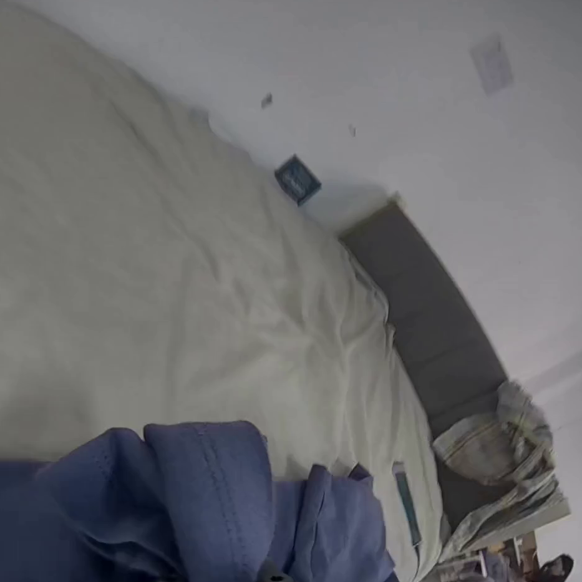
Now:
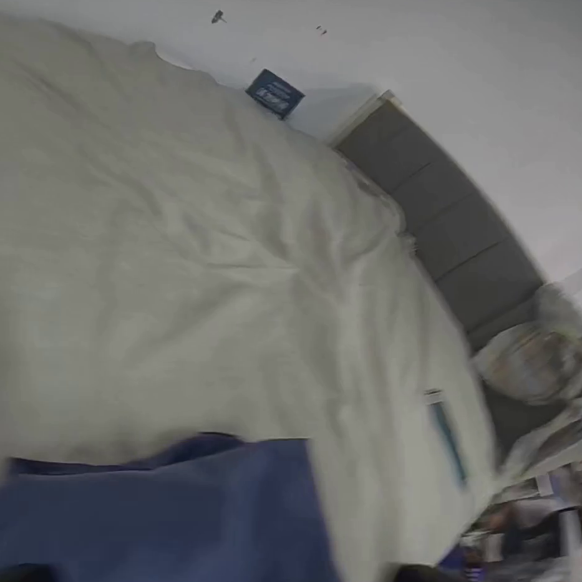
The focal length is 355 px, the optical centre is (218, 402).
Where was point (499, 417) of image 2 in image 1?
[447, 495]
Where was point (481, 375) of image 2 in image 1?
[439, 455]
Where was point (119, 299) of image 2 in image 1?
[187, 336]
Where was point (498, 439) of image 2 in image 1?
[445, 514]
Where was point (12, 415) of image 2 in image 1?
[107, 407]
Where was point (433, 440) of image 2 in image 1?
[396, 504]
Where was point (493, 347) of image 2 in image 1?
[453, 432]
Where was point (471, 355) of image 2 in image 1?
[432, 437]
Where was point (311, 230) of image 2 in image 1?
[317, 310]
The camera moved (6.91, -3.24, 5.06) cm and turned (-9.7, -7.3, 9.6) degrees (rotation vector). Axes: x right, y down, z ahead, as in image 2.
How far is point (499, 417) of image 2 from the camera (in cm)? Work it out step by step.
Same point in image 1: (447, 495)
Lens distortion: too large to triangulate
Estimated depth: about 63.1 cm
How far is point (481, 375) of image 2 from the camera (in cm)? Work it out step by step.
Same point in image 1: (439, 455)
Lens distortion: too large to triangulate
Estimated depth: about 65.6 cm
